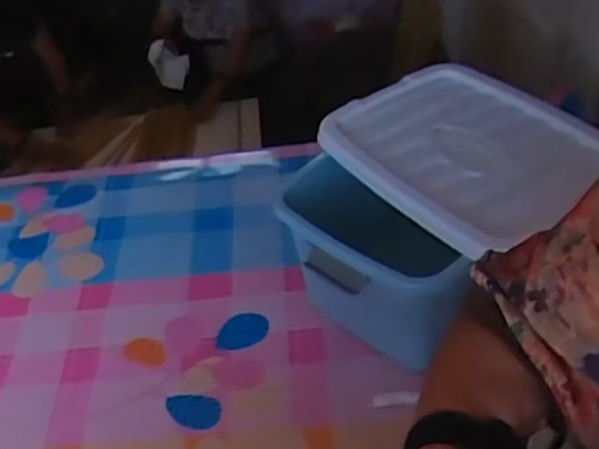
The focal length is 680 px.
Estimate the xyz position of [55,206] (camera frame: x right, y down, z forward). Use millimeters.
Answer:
(-459, -33, 1262)

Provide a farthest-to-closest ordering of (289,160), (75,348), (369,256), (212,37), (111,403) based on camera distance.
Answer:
(212,37) → (289,160) → (75,348) → (111,403) → (369,256)

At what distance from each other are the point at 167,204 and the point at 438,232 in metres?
0.584

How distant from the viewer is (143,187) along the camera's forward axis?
50.00 inches

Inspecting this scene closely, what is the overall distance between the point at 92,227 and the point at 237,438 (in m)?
0.511

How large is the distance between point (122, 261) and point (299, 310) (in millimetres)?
336

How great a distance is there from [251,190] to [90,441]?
0.521 meters

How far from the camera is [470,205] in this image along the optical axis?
0.867 meters

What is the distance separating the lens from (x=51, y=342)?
3.598 feet

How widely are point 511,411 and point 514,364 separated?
26 mm

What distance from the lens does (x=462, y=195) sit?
34.50 inches

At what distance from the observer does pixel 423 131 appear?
96.5cm

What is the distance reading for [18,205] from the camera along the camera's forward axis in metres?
1.274

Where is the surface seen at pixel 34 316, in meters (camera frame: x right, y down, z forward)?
(-0.440, 0.153, 1.115)

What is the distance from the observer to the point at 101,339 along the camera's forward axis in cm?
109.5

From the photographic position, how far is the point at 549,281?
35.8cm

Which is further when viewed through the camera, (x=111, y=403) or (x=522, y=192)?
(x=111, y=403)

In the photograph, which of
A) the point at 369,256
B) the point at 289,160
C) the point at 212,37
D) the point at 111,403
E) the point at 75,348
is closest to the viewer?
the point at 369,256

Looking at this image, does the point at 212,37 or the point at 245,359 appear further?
the point at 212,37

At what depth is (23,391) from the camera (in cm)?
103.0

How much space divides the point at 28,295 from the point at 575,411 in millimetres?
972

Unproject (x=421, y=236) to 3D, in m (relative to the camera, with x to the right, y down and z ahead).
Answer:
(0.148, 0.014, 0.839)

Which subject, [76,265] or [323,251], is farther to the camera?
[76,265]
